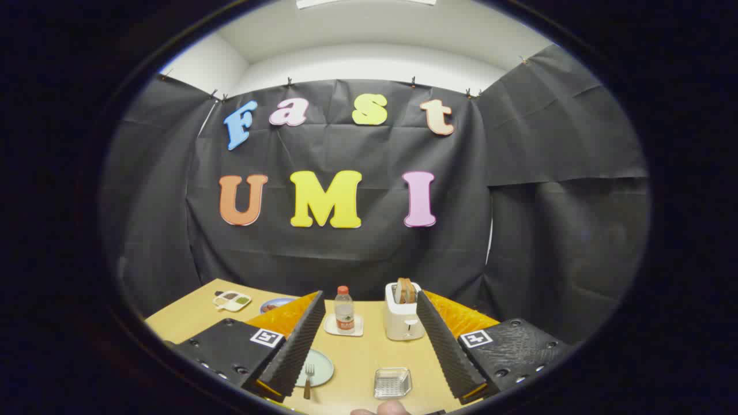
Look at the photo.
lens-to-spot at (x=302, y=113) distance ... 832 mm
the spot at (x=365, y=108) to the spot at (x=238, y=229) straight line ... 1011 mm
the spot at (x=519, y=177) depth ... 673 mm
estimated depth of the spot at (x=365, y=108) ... 877 mm
